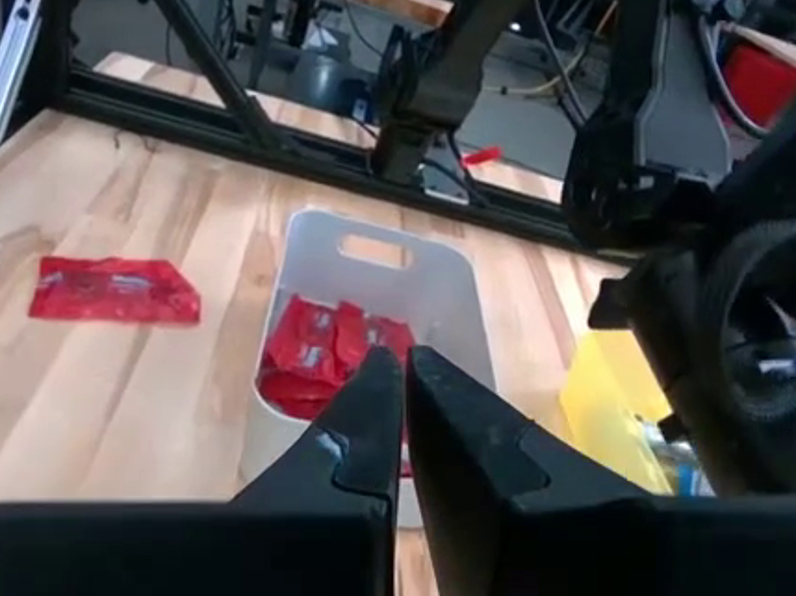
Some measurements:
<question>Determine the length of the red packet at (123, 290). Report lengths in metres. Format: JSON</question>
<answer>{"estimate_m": 0.11}</answer>
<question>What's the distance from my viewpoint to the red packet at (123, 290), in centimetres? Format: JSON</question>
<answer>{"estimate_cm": 42}</answer>
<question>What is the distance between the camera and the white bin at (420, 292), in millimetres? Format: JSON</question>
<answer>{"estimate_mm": 472}</answer>
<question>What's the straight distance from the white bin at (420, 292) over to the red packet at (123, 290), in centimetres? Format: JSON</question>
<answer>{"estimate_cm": 22}</answer>
